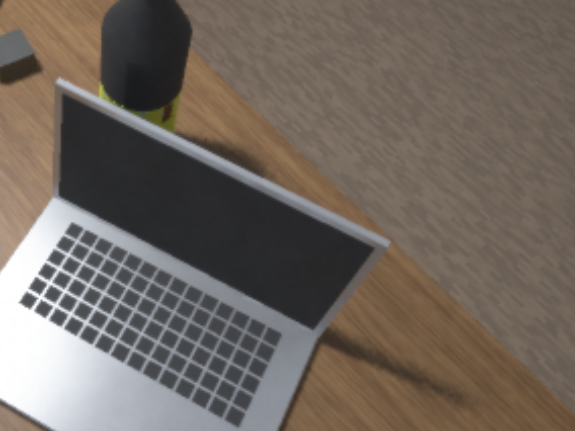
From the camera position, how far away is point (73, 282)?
32.33 inches

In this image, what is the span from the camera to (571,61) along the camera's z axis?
2.434m

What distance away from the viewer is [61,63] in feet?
3.139

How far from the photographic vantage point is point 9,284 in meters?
0.804

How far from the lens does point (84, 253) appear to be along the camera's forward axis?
83.8cm

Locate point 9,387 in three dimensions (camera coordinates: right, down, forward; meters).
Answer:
(-0.280, 0.176, 0.759)

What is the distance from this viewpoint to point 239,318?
0.849 m

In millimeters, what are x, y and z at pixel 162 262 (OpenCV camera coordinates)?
(-139, 53, 858)

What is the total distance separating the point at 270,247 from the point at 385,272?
8.33 inches

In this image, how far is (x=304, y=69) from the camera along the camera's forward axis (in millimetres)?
2208

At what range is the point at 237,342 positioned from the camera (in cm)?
83.8

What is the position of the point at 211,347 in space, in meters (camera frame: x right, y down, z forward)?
(-0.081, 0.139, 0.828)

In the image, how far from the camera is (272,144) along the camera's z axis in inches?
38.33
